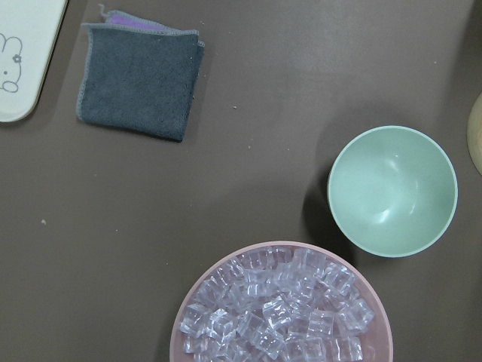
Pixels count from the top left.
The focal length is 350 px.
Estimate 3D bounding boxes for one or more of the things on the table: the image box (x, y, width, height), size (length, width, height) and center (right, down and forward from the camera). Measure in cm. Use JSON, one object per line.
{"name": "mint green bowl", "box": [328, 126, 130, 131], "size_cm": [13.1, 12.9, 5.3], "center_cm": [15.7, 1.2, 38.5]}

